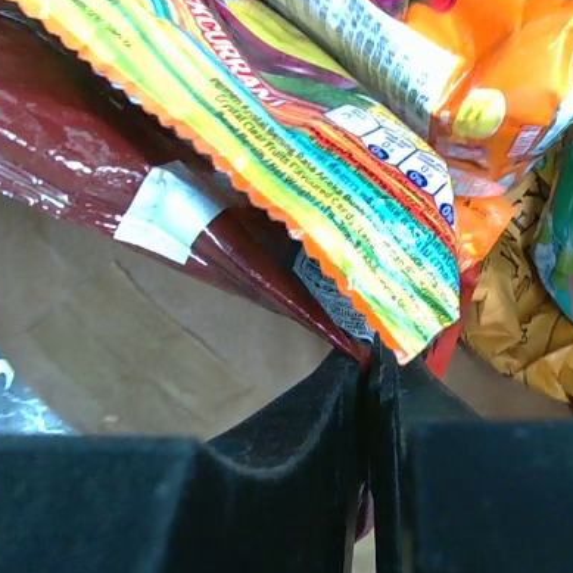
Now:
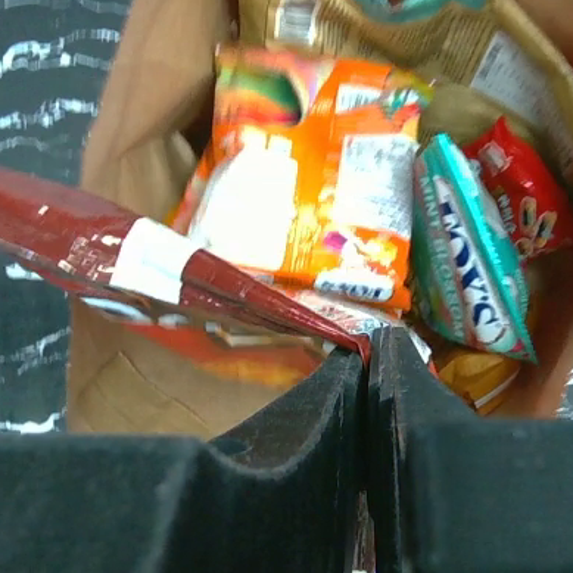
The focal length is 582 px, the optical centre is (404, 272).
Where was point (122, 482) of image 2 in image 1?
on the gripper
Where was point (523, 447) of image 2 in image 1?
on the gripper
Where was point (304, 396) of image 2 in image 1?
on the gripper
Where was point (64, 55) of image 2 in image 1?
out of view
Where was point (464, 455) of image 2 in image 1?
on the gripper
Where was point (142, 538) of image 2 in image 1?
on the gripper
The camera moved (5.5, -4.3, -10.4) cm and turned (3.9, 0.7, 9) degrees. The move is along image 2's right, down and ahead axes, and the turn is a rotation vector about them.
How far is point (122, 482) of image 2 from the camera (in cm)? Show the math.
In image 1: it moves with the camera, so can't triangulate
Depth ≈ 3.1 cm
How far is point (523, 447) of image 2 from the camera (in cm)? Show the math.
In image 1: it moves with the camera, so can't triangulate
Depth ≈ 3.4 cm
